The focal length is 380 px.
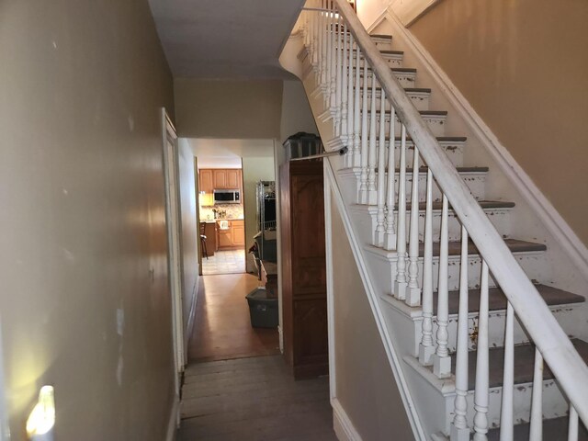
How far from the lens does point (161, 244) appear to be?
2.28 m

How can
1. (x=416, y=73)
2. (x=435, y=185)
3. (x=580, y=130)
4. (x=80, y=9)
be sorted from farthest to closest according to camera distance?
1. (x=416, y=73)
2. (x=435, y=185)
3. (x=580, y=130)
4. (x=80, y=9)

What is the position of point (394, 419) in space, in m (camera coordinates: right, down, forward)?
(0.48, 0.95, 1.80)

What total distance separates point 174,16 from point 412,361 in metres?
2.23

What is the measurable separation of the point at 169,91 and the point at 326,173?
153 centimetres

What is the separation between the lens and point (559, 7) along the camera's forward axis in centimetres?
189

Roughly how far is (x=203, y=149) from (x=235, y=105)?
2.26 m

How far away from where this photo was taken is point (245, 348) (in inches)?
159

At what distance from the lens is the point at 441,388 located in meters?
1.38

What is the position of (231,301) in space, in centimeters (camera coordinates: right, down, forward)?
(-94, 124, 577)

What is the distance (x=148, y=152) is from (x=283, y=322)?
240cm

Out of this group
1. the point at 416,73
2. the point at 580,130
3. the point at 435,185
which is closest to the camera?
the point at 580,130

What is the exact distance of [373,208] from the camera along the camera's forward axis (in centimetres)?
186

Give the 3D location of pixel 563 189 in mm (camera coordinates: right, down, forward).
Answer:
(1363, -156, 1912)

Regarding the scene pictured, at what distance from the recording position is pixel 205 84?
355 centimetres

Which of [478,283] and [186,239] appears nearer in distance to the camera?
[478,283]

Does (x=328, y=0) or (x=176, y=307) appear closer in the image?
(x=328, y=0)

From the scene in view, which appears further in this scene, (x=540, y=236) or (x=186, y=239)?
(x=186, y=239)

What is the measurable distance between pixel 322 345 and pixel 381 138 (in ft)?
7.52

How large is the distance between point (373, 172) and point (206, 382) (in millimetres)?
2479

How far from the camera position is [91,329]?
988 mm

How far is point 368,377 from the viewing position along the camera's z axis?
6.84ft

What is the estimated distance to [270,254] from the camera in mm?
6488
